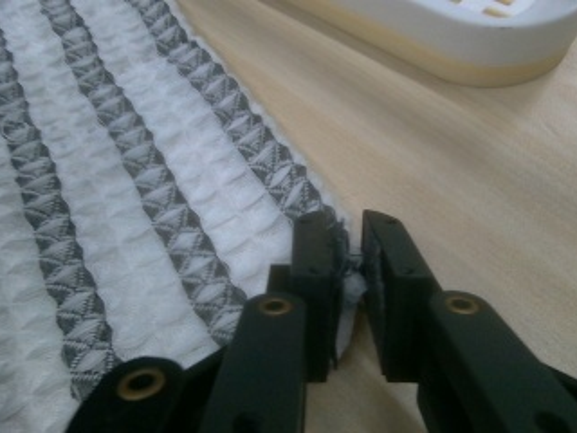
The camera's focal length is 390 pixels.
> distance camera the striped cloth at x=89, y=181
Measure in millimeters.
142
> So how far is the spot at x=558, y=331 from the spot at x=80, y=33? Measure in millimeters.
219
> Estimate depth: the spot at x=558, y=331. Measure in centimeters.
10.1
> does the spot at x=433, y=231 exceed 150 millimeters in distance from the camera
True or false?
False.
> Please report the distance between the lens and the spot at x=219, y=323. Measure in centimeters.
9.4
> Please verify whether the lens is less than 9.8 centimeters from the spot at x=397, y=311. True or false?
True.
